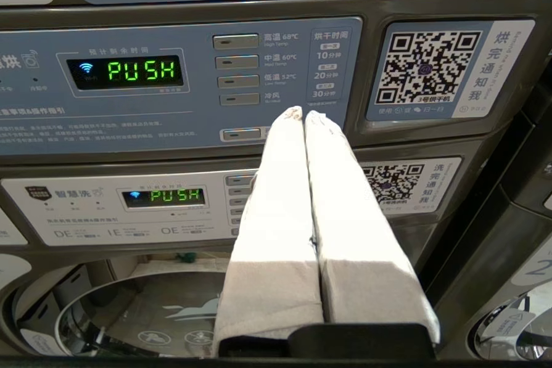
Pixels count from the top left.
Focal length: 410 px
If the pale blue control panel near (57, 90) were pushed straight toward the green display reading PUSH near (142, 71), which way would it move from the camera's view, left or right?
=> Right.
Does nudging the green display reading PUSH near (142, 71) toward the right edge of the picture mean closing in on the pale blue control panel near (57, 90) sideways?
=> No.
